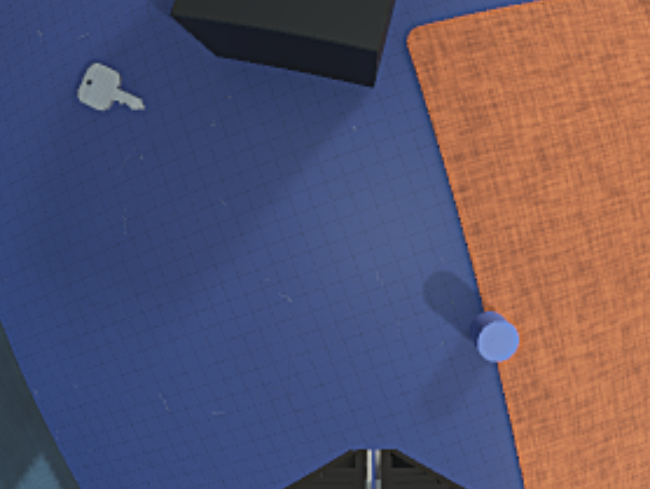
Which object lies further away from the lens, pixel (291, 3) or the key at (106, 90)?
Looks like the key at (106, 90).

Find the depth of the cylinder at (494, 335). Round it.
Roughly 10 inches.

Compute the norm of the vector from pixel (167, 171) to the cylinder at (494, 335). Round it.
I'd say 8 inches.

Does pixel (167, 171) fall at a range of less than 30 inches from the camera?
Yes

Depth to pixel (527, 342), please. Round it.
11 inches from the camera.

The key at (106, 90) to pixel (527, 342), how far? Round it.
Looks like 12 inches.

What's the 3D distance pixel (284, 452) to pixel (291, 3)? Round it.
Just about 10 inches.

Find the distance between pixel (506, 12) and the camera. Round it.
I'd estimate 11 inches.

